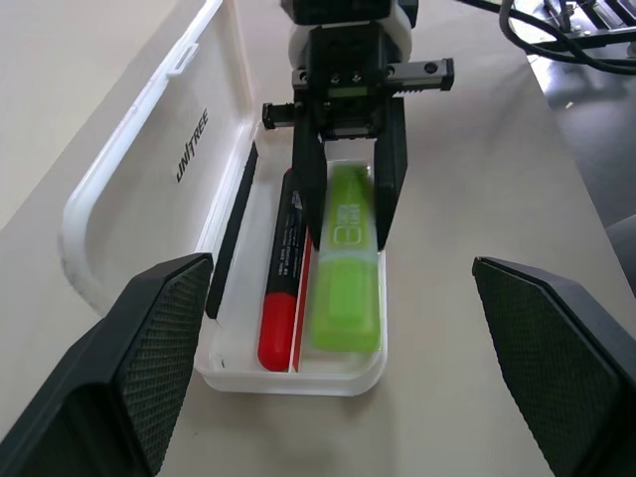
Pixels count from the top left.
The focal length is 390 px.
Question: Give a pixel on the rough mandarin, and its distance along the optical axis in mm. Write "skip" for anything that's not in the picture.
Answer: skip

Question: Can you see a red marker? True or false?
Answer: True.

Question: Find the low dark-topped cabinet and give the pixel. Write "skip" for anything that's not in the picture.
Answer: skip

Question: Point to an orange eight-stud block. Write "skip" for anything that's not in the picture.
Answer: skip

